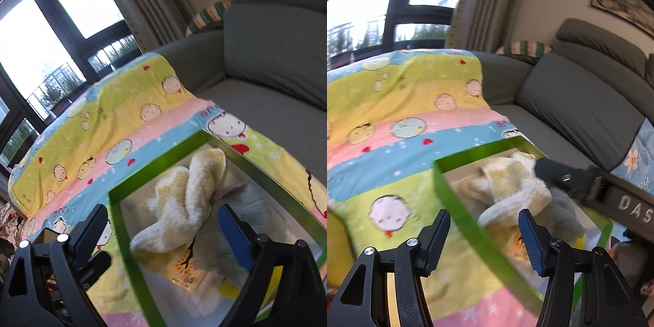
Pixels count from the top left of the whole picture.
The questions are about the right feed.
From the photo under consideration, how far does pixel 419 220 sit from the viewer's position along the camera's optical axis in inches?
8.33

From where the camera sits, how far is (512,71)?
0.65 meters

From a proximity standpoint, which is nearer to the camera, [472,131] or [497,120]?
[472,131]

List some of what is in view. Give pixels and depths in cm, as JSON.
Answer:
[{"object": "grey sofa", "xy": [574, 113], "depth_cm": 54.4}, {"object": "green-walled box", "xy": [461, 213], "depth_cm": 18.5}, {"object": "quilt", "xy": [385, 140], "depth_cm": 31.5}, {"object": "grey quilted cloth", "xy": [565, 213], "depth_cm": 20.9}]

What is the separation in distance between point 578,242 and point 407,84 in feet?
1.94

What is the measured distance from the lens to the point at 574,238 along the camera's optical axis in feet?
0.63

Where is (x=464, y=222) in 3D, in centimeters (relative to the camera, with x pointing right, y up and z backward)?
(-3.3, -7.4, -18.6)

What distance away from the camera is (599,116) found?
491 mm

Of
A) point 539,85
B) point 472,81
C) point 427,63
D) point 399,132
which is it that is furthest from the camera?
point 539,85

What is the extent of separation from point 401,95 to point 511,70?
512mm

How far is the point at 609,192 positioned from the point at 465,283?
199 mm

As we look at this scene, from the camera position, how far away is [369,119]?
0.34m

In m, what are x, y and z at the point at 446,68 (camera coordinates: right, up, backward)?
(-0.146, 0.327, -0.446)

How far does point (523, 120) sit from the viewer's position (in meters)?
0.60

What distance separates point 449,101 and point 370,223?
0.45 m

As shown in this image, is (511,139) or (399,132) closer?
(511,139)

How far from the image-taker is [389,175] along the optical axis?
25.4 centimetres

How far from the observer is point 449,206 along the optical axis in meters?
0.22
